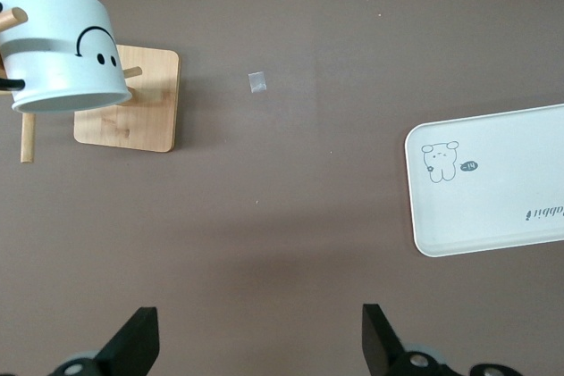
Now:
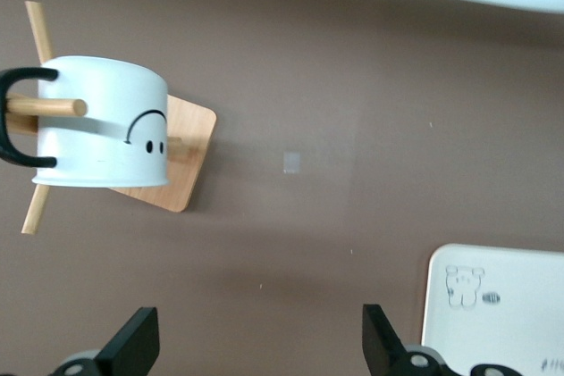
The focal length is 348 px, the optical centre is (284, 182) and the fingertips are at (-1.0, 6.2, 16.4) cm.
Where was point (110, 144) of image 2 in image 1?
[64, 58]
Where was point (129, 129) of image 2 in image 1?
[77, 43]
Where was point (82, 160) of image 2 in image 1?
[44, 76]
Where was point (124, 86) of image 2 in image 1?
[62, 6]
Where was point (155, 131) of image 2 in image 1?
[102, 46]
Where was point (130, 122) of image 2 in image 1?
[76, 38]
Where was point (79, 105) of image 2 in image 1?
[17, 12]
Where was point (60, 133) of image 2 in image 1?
[20, 57]
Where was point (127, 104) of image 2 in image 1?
[69, 22]
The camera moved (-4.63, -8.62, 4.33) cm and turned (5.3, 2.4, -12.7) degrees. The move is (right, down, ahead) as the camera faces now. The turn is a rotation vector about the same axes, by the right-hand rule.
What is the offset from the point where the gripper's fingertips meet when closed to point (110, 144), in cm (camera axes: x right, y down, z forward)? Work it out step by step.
In image 1: (64, 58)
Lens distortion: small
Without the rotation = (64, 58) rotated by (-5.3, -2.4, 12.7) degrees = (80, 44)
Parallax in y = 44 - 144 = -100 px
Pixels from centre = 44 - 182 = -138 px
Depth = (focal length * move down - pixels from centre * move ahead) / parallax = (348 * (-8.62) - (-138) * 4.33) / (-100) = (-2999.76 - (-597.54)) / (-100) = -2402.22 / (-100) = 24.0 cm
Right of the camera = (x - centre x) * depth / focal length = (110 - 284) * 24.0 / 348 = -12.0 cm
Down from the camera = (y - centre y) * depth / focal length = (144 - 182) * 24.0 / 348 = -2.6 cm
From the fingertips = (right, down, depth) - fingertips = (-12.0, -2.6, 24.0) - (-1.0, 6.2, 16.4) = (-11.0, -8.8, 7.6) cm
Is that point where the fingertips would close? no
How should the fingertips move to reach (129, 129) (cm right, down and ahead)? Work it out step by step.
In image 1: (77, 43)
Lens distortion: small
Without the rotation = (77, 43) rotated by (-5.3, -2.4, 12.7) degrees = (97, 34)
Parallax in y = 34 - 129 = -95 px
Pixels from centre = 34 - 182 = -148 px
Depth = (focal length * move down - pixels from centre * move ahead) / parallax = (348 * (-8.62) - (-148) * 4.33) / (-95) = (-2999.76 - (-640.84)) / (-95) = -2358.92 / (-95) = 24.8 cm
Right of the camera: about -11.2 cm
Down from the camera: about -3.9 cm
From the fingertips = (right, down, depth) - fingertips = (-11.2, -3.9, 24.8) - (-1.0, 6.2, 16.4) = (-10.2, -10.1, 8.4) cm
Is that point where the fingertips would close? no
